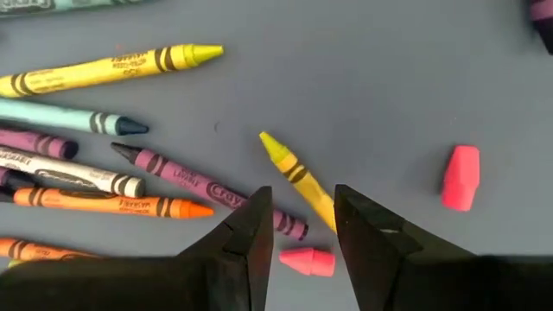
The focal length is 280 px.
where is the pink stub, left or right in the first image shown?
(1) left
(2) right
(2)
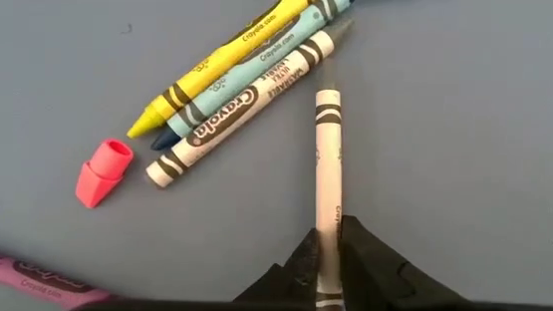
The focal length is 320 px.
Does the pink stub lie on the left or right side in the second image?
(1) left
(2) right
(1)
